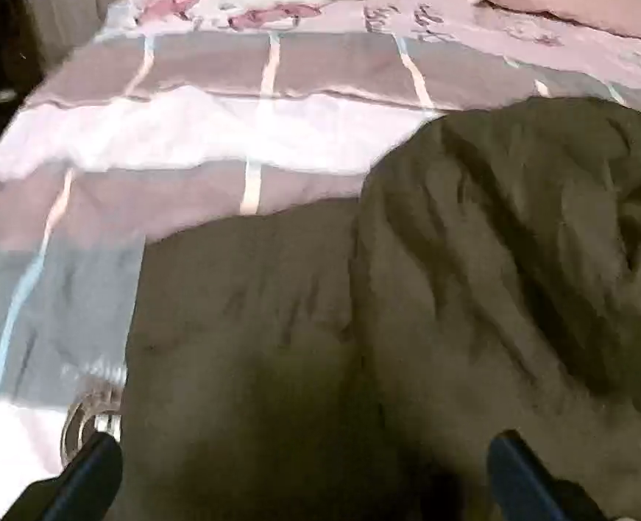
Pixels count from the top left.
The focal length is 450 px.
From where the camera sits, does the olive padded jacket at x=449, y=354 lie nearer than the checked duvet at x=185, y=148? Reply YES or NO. YES.
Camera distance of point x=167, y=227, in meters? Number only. 0.39
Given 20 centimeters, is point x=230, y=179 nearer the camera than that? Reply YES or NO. NO.
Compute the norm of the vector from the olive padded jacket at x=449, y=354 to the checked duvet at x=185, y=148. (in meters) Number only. 0.36
